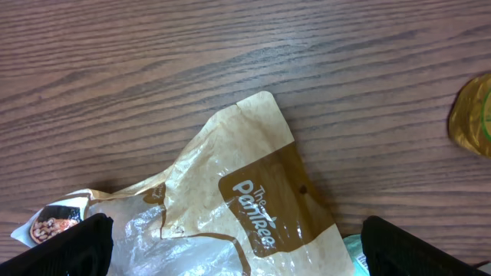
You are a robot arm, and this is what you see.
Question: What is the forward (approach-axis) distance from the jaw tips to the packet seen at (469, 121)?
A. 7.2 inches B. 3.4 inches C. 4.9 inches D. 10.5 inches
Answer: B. 3.4 inches

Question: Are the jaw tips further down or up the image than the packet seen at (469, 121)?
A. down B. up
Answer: A. down

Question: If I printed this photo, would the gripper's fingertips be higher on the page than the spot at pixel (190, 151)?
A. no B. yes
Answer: A. no

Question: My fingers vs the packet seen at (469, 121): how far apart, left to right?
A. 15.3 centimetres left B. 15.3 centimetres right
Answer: B. 15.3 centimetres right

